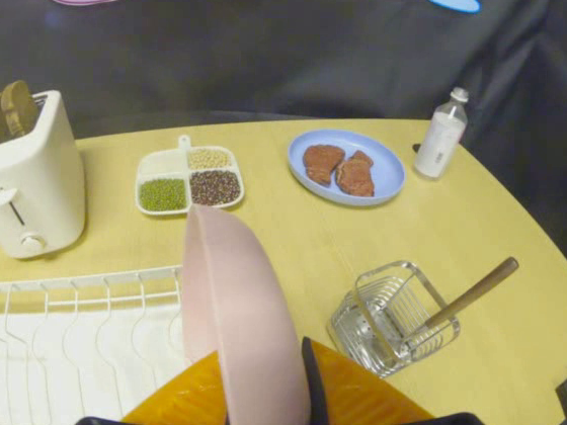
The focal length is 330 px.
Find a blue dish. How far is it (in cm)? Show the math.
Pixel: (388, 174)
Endpoints: (288, 148), (402, 186)
Size in pixels = √((402 - 288)² + (186 - 148)²) = 120 px
Actual size ≈ 21.5 cm
Distance from the camera = focal length · actual size / size in pixels = 330 · 21.5 / 120 = 59.1 cm
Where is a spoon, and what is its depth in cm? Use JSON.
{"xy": [469, 295], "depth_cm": 24.0}
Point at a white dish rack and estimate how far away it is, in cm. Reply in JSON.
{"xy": [29, 356], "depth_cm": 24.6}
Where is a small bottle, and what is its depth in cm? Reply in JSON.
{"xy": [441, 136], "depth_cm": 52.7}
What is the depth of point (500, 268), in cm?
22.5
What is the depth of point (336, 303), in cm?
36.8
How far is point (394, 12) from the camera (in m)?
0.625
